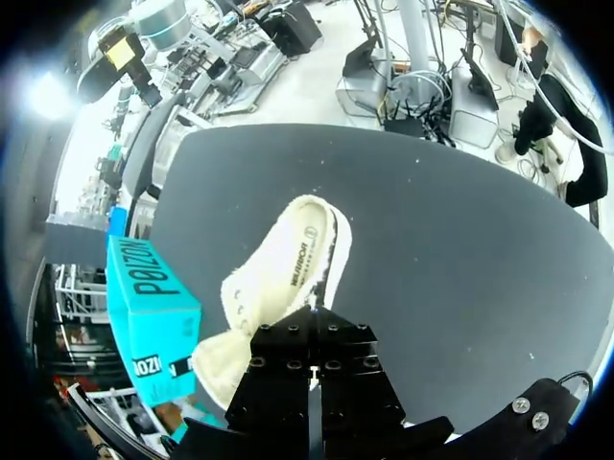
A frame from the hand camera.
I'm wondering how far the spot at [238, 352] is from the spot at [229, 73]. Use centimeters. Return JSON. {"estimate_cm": 241.3}
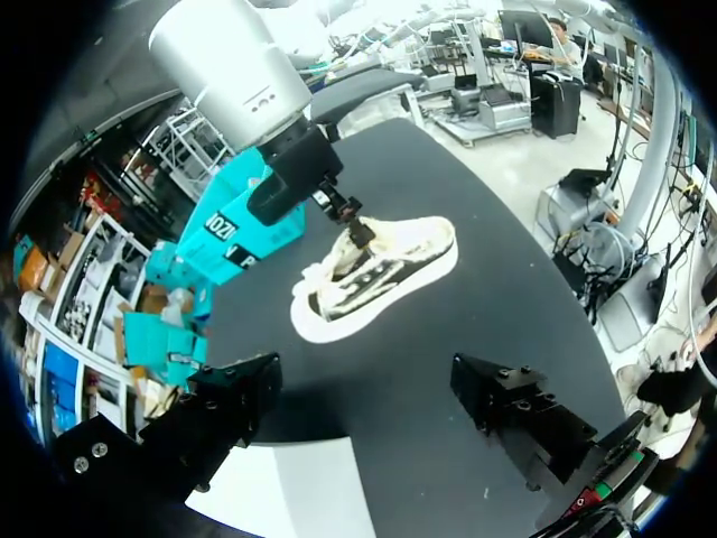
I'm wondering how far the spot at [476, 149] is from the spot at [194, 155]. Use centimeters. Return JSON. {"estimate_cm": 387.9}
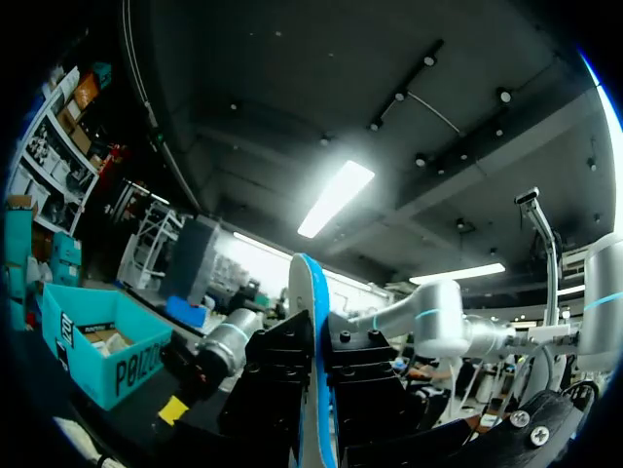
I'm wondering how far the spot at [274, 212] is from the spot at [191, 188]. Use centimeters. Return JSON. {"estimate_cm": 185.7}
